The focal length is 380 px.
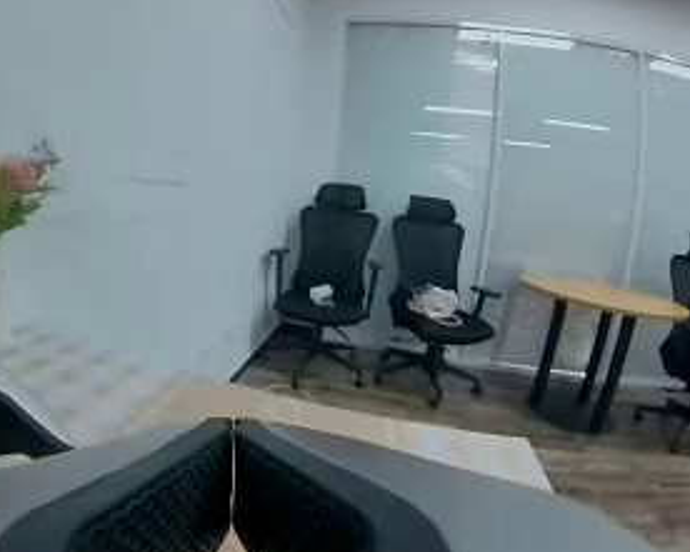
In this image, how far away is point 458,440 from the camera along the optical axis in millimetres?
543

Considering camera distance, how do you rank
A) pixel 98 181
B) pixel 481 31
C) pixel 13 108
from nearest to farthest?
pixel 13 108 → pixel 98 181 → pixel 481 31

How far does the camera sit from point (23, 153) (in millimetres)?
510

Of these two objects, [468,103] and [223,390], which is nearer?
[223,390]

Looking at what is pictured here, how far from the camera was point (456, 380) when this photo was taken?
2.50 meters

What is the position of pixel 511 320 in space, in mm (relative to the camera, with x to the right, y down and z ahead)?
(1167, 323, 2674)

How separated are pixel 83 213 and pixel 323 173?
198.1cm

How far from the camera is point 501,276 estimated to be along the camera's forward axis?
2619 millimetres

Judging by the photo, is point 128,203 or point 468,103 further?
point 468,103

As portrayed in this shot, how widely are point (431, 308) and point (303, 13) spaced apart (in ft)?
6.86

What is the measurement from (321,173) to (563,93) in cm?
176.3

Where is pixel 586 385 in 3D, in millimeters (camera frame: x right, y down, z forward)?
(1575, 720, 2357)

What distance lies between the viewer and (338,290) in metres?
2.47

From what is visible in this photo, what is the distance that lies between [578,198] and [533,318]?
2.822 ft

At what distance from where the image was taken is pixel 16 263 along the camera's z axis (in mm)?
540

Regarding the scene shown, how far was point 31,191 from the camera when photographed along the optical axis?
0.43 meters

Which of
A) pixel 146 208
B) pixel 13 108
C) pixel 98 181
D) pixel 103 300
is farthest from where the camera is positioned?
pixel 146 208

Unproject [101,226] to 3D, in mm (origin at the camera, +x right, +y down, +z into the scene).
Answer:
(-579, -112, 771)

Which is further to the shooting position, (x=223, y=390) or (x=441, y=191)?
(x=441, y=191)

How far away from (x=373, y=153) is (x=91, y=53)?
208.2 centimetres

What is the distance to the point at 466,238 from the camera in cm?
258.9

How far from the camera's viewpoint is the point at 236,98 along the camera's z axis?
1.41 metres

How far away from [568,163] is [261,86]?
207.3 centimetres
